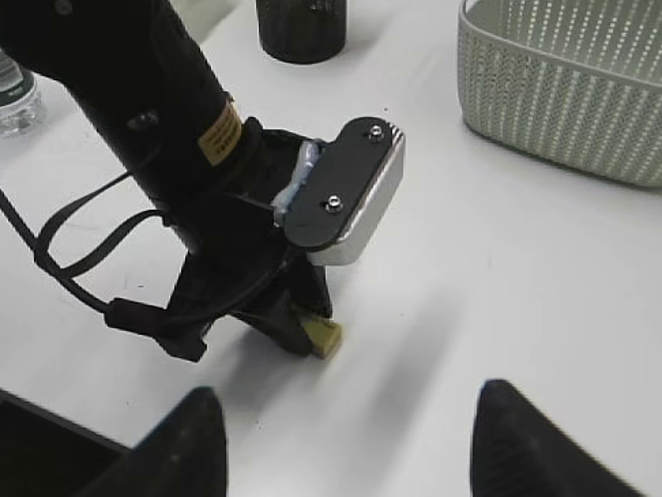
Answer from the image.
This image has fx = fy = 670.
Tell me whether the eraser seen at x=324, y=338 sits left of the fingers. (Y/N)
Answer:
Y
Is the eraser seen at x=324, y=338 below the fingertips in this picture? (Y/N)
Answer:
N.
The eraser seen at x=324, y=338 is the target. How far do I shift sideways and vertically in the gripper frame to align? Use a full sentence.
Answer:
The sideways and vertical offset from the gripper's axis to the eraser seen at x=324, y=338 is 0.4 inches left and 4.2 inches down.
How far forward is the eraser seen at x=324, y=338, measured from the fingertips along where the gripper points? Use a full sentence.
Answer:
In the pointing direction, the distance still to close between the jaws and the eraser seen at x=324, y=338 is 9.4 inches.
